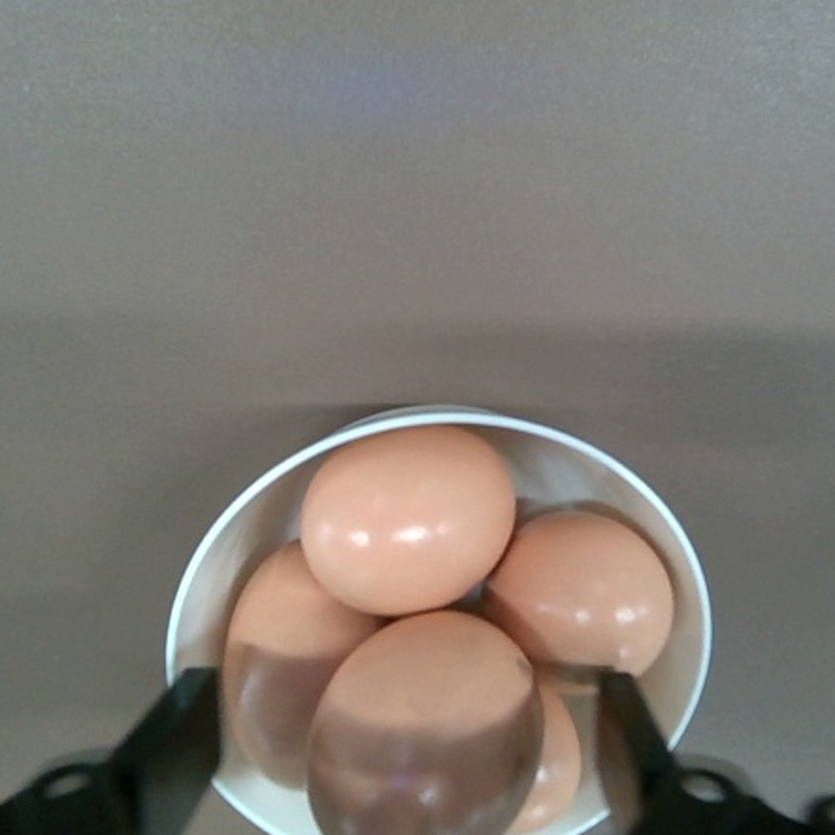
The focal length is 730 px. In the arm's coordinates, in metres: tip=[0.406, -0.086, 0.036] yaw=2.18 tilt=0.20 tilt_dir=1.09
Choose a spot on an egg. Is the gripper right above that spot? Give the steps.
Egg: pixel (409, 509)
Going straight down, the gripper lands at: (414, 694)
Error right in the picture ≈ 0.001 m
Error up in the picture ≈ 0.047 m
Picture right, in the arm's axes = (cos(yaw), sin(yaw)) = (cos(2.18), sin(2.18)) = (-0.572, 0.820)
Picture up, in the arm's axes = (-sin(yaw), cos(yaw)) = (-0.820, -0.572)
Move = error right · picture right + error up · picture up = 0.001 · (-0.572, 0.820) + 0.047 · (-0.820, -0.572) = (-0.039, -0.026) m
New position = tip + move = (0.406, -0.086) + (-0.039, -0.026) = (0.367, -0.112) m
Length of the move = √((-0.039)² + (-0.026)²) = 0.047 m
Lined up (within 0.02 m)? 0.047 ≥ 0.02, so no
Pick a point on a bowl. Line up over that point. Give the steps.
Bowl: pixel (560, 472)
Going straight down, the gripper lands at: (414, 694)
Error right in the picture ≈ 0.036 m
Error up in the picture ≈ 0.046 m
Picture right, in the arm's axes = (cos(yaw), sin(yaw)) = (cos(2.18), sin(2.18)) = (-0.572, 0.820)
Picture up, in the arm's axes = (-sin(yaw), cos(yaw)) = (-0.820, -0.572)
Move = error right · picture right + error up · picture up = 0.036 · (-0.572, 0.820) + 0.046 · (-0.820, -0.572) = (-0.058, 0.003) m
New position = tip + move = (0.406, -0.086) + (-0.058, 0.003) = (0.348, -0.083) m
Length of the move = √((-0.058)² + 0.003²) = 0.058 m
Lined up before moving (within 0.02 m)? 0.058 ≥ 0.02, so no
